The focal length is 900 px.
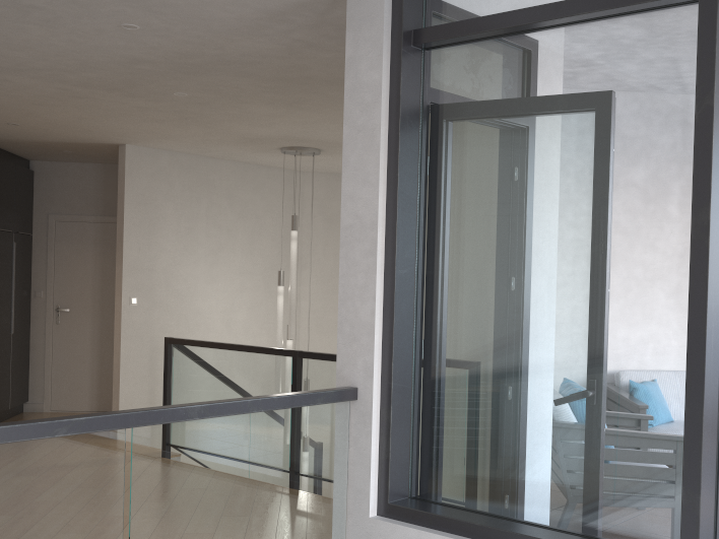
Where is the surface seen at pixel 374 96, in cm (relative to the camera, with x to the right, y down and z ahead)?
(6, -67, 353)

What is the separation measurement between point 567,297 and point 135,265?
601cm

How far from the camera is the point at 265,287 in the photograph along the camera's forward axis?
31.6 feet

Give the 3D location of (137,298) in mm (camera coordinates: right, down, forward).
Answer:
(-2050, 275, 8462)

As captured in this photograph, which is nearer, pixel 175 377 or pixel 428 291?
pixel 428 291

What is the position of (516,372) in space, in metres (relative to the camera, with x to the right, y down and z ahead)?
(0.57, 0.37, 3.26)

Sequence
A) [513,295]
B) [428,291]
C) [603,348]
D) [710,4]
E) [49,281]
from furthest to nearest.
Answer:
1. [49,281]
2. [428,291]
3. [513,295]
4. [603,348]
5. [710,4]

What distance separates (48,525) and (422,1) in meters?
2.34

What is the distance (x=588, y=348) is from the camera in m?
3.06

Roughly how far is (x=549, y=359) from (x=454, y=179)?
2.62 ft

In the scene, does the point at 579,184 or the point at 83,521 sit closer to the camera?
the point at 83,521

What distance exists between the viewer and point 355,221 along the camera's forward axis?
11.7 feet

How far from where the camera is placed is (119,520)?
9.13ft

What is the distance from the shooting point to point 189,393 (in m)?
7.37

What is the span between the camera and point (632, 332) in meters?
2.96

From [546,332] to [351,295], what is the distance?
0.82 meters

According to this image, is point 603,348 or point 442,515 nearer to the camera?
point 603,348

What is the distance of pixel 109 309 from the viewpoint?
991 centimetres

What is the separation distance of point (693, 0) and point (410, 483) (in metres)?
2.05

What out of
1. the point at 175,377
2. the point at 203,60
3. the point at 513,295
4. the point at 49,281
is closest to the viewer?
the point at 513,295

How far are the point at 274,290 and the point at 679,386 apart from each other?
7157 mm

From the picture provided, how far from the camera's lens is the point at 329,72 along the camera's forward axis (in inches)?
204

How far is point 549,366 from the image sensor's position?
316 centimetres
